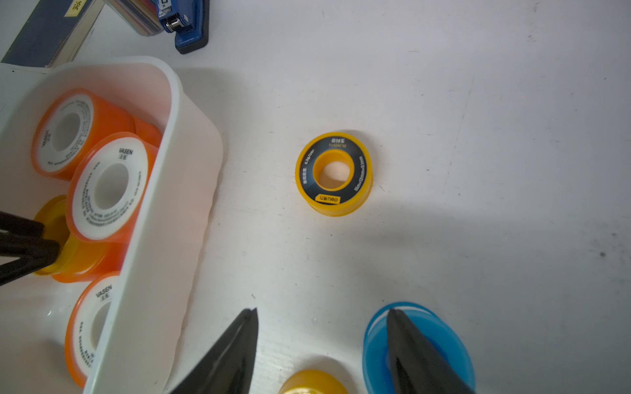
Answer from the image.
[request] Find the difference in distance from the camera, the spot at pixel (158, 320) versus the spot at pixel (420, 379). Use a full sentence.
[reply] The camera's distance to the spot at pixel (158, 320) is greater than its distance to the spot at pixel (420, 379) by 74 mm.
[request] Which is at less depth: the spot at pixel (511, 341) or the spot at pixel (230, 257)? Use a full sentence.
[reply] Of the two, the spot at pixel (511, 341) and the spot at pixel (230, 257), the one nearest the camera is the spot at pixel (511, 341).
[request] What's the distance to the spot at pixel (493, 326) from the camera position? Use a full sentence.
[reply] The spot at pixel (493, 326) is at a depth of 129 mm.
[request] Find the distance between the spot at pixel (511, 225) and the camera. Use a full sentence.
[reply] The spot at pixel (511, 225) sits 140 mm from the camera.
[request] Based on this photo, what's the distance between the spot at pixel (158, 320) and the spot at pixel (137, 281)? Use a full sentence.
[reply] The distance from the spot at pixel (158, 320) to the spot at pixel (137, 281) is 36 mm.
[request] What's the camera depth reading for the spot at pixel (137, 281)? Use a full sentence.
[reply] In camera coordinates, the spot at pixel (137, 281) has a depth of 120 mm.
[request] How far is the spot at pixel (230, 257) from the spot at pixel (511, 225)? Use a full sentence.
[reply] The estimated distance from the spot at pixel (511, 225) to the spot at pixel (230, 257) is 197 mm.
